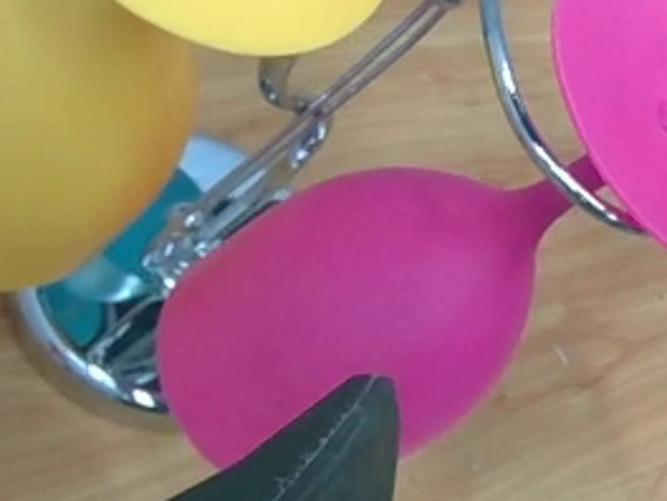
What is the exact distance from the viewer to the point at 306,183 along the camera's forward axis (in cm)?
58.8

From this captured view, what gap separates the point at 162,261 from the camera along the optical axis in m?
0.51

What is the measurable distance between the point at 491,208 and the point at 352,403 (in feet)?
0.45

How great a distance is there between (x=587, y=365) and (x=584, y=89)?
1.403ft

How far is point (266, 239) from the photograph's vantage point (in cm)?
29.0

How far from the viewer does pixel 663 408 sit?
617 millimetres

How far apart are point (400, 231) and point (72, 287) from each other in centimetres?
26.4

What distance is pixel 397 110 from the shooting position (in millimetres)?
630

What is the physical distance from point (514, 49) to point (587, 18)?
48.5 centimetres

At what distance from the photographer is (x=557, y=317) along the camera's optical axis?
61.5 cm

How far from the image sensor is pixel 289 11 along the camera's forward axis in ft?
0.66

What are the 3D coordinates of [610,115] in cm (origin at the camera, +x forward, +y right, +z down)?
(20.7, 5.4, -2.6)

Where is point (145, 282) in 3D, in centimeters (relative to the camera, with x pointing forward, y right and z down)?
(51.1, -8.0, 1.4)

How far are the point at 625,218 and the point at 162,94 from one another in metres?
0.12

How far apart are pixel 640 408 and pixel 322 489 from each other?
0.54 metres

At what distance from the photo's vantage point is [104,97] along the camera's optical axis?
0.26 meters

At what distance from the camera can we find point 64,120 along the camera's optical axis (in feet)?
0.87

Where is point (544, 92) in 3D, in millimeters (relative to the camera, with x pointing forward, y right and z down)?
(680, 134, -100)
